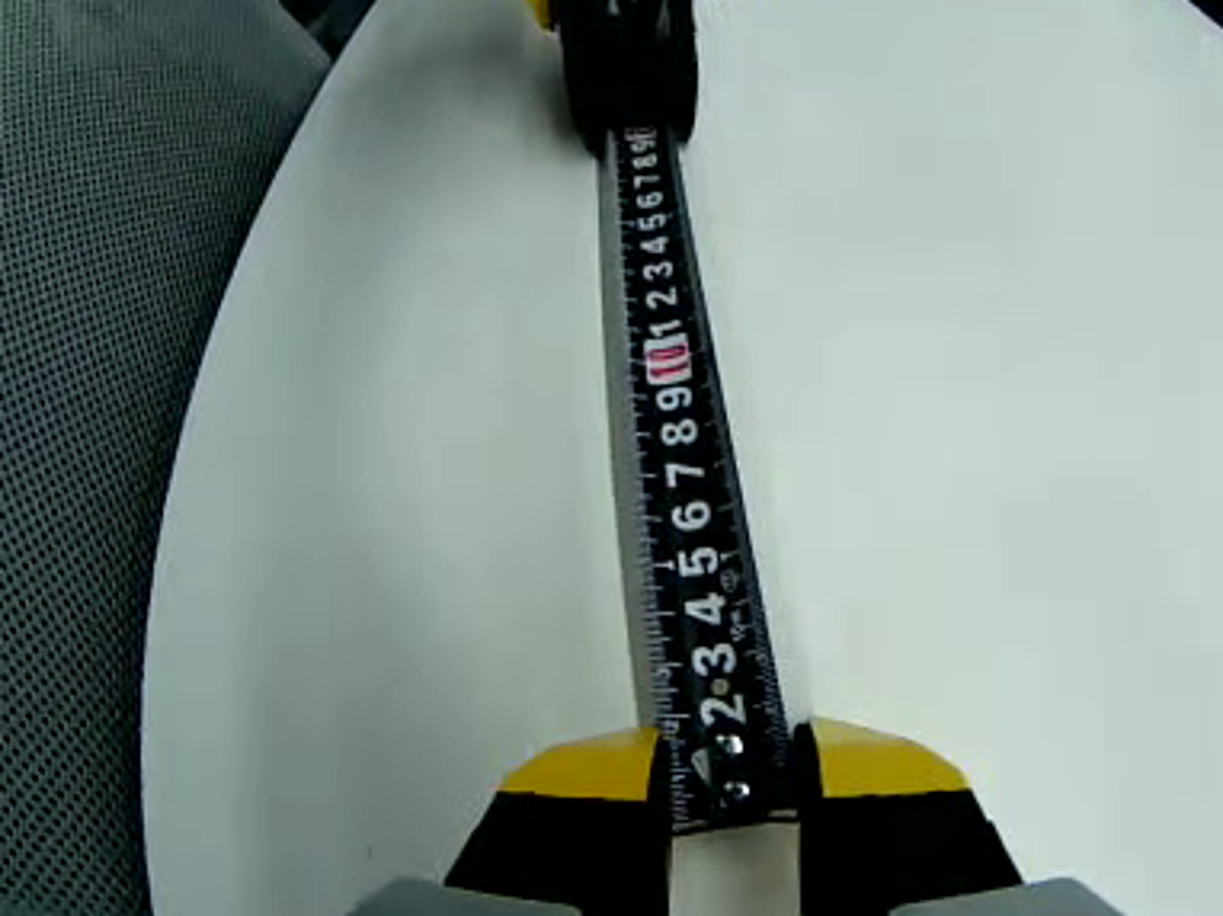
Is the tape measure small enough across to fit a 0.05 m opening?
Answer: Yes
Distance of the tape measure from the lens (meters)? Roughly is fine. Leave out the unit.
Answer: 0.12
